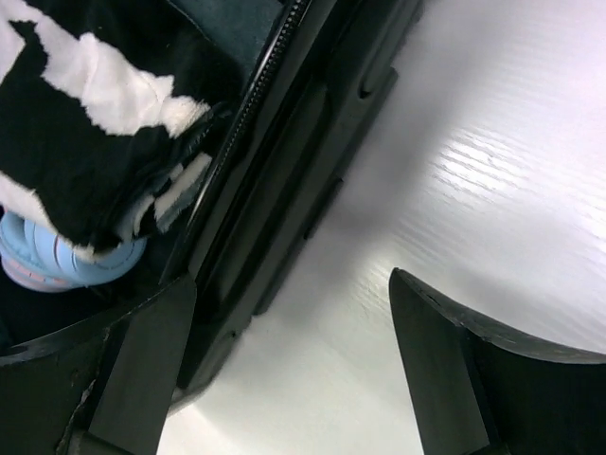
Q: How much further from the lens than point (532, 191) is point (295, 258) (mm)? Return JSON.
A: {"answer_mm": 76}
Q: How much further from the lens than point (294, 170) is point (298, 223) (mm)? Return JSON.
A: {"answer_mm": 40}
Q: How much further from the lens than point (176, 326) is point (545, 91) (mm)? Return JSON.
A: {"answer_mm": 51}
